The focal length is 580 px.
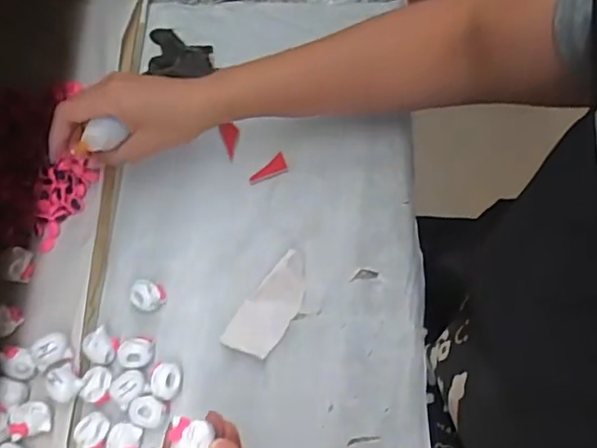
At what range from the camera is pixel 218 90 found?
1.400ft

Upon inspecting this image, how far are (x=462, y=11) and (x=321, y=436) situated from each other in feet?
1.022

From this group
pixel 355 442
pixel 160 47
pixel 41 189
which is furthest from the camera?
pixel 160 47

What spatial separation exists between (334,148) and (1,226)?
0.892 feet

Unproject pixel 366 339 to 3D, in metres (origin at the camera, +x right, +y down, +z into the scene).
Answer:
(0.050, 0.085, 0.427)

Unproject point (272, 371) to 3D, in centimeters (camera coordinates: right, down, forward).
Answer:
(-1.8, 10.5, 41.2)

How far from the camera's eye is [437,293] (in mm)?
427

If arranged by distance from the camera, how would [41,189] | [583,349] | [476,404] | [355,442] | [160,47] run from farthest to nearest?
1. [160,47]
2. [41,189]
3. [355,442]
4. [476,404]
5. [583,349]

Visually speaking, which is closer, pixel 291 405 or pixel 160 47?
pixel 291 405

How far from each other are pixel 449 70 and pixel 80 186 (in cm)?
30.0

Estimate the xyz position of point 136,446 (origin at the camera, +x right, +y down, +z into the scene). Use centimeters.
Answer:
(-11.0, 15.1, 39.4)

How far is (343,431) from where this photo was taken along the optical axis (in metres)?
0.398

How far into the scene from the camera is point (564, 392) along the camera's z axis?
26.3cm

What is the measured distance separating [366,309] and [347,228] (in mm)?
68

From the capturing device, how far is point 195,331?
428 mm

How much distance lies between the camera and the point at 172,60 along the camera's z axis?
1.656ft

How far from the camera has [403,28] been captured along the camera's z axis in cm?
42.4

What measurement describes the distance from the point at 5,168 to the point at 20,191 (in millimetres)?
22

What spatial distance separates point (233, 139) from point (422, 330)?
0.711ft

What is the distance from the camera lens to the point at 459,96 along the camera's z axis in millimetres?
442

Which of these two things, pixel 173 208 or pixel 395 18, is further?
pixel 173 208

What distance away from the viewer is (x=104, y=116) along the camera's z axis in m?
0.404

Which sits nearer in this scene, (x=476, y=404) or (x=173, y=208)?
(x=476, y=404)
